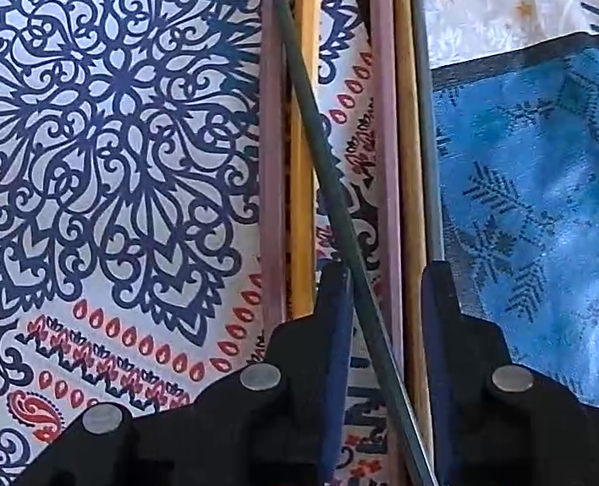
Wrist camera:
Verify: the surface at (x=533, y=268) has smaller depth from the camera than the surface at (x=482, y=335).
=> No
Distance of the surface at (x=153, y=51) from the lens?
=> 14.1 cm
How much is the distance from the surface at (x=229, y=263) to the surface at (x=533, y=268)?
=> 9.6 cm
